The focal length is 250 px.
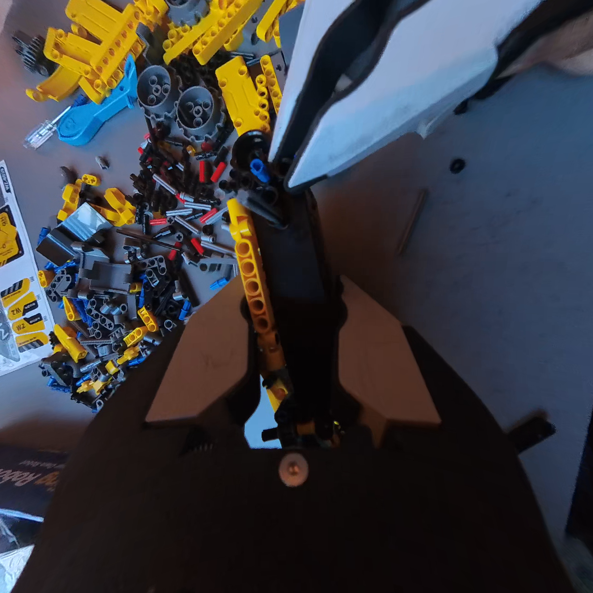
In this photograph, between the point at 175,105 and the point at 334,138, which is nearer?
the point at 334,138

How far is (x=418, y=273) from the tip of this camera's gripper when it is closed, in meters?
0.08

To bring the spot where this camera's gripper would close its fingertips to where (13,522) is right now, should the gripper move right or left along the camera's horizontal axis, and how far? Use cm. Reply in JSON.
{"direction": "left", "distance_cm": 23.2}

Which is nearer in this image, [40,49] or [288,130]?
[288,130]

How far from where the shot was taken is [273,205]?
0.10 m

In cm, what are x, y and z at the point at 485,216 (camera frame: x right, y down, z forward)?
(11.9, -5.1, 15.6)

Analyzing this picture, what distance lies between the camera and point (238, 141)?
0.551ft

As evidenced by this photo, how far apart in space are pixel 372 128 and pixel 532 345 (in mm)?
166

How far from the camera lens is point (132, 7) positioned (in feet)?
0.59

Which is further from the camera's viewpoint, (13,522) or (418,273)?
(13,522)

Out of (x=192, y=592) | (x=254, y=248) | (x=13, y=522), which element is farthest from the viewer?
(x=13, y=522)

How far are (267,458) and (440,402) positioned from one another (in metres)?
0.05

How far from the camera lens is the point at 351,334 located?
8.8cm

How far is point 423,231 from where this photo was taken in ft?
0.54

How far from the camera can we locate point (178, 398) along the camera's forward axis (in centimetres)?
6.7

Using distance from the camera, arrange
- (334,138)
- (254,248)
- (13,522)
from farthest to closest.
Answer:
1. (13,522)
2. (254,248)
3. (334,138)

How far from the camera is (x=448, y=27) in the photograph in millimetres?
61

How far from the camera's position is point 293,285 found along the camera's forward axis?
10.7 cm

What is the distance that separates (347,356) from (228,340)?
0.04m

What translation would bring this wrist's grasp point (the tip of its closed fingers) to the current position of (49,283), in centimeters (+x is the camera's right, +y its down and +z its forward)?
(-22.0, 0.4, 7.0)

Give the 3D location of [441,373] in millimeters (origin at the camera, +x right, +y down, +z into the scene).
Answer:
(43, 23, 74)

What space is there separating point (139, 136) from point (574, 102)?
29.8cm

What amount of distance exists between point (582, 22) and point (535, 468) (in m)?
0.22

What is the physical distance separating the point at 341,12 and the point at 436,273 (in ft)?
0.45

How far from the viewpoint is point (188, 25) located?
0.18m

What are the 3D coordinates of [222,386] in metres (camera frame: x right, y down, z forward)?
(-0.021, 0.025, 0.070)

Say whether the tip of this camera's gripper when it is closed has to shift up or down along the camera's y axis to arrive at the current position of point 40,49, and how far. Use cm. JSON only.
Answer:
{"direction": "up", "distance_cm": 18.7}
